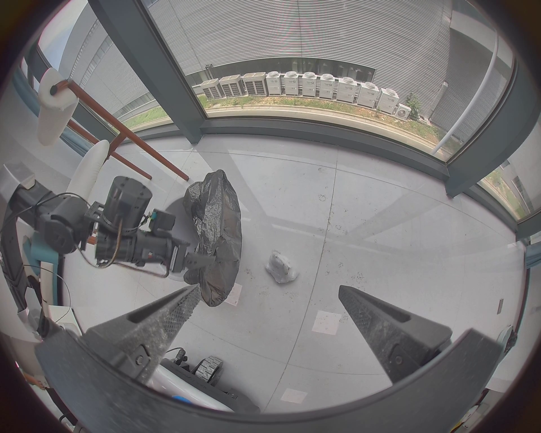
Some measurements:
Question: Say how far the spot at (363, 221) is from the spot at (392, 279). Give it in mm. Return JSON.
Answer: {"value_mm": 246}

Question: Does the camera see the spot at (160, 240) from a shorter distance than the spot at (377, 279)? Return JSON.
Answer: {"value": true}

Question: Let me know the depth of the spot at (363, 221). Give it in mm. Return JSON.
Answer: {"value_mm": 497}

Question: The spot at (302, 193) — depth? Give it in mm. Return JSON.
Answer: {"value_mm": 572}

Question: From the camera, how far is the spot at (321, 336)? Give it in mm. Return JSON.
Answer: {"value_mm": 403}

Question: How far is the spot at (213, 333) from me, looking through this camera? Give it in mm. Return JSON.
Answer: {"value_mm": 457}

